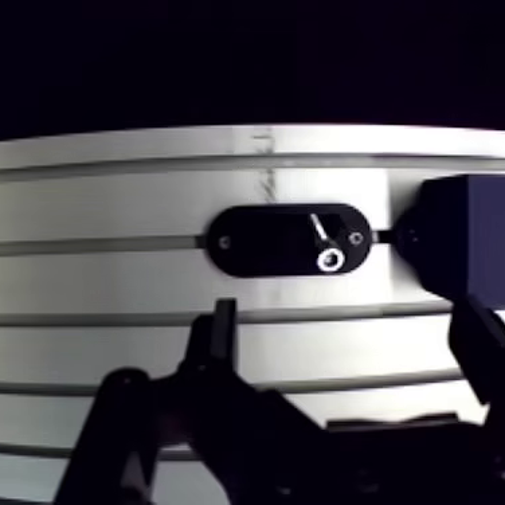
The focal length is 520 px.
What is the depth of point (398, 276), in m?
0.336
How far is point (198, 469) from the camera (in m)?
0.343
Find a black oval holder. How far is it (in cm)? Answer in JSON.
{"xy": [288, 239], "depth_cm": 31.9}
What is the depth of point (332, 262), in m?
0.321
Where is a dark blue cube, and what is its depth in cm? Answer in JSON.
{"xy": [500, 238], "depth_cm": 26.6}
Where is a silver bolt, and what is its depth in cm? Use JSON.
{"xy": [331, 251], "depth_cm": 31.9}
